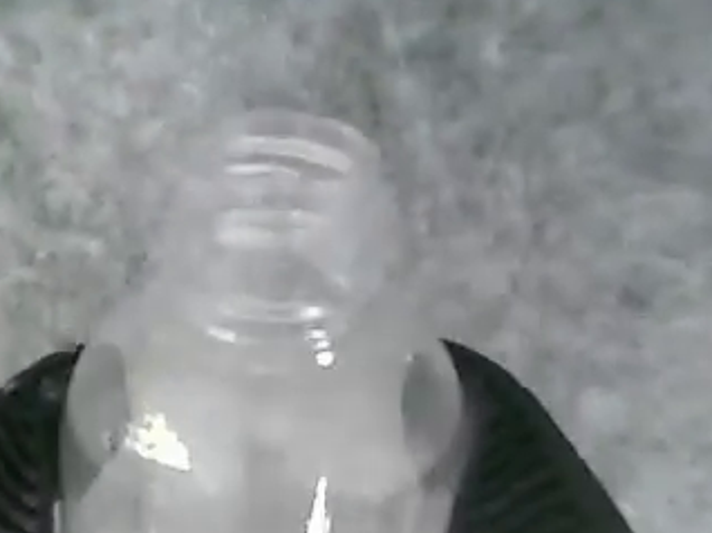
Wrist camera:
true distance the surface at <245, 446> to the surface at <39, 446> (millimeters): 29
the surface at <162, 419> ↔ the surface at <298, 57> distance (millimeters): 51
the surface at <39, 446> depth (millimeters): 110
